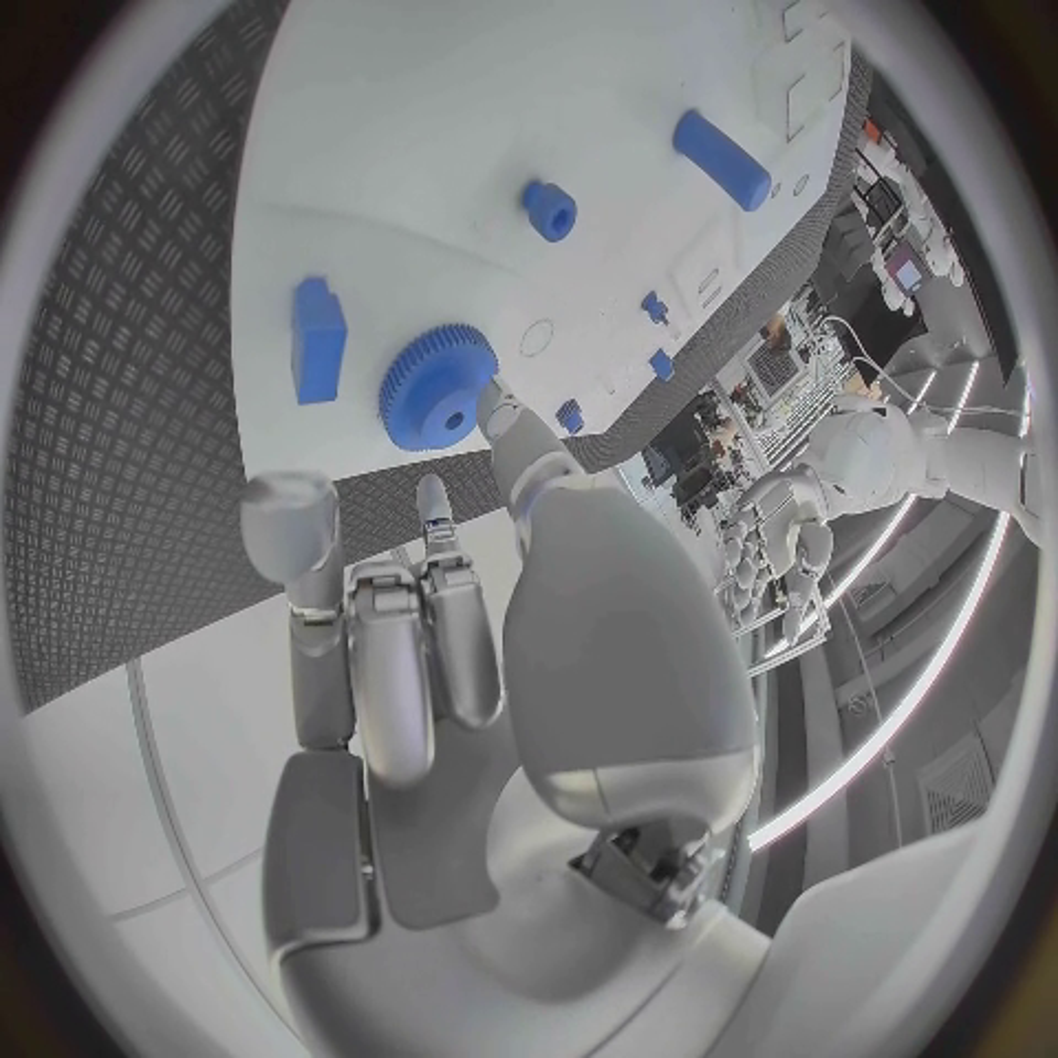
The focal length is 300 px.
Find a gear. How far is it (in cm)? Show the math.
Pixel: (439, 386)
Edges: (409, 449), (459, 325)
Span in the image = √((459 − 409)² + (449 − 325)²) = 134 px
Actual span ≈ 5.4 cm
Depth = focal length × actual span ÷ span in the image = 300 × 5.4 ÷ 134 = 12.1 cm
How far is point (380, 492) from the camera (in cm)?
19.2
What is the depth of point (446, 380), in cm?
11.9
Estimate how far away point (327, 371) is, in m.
0.07
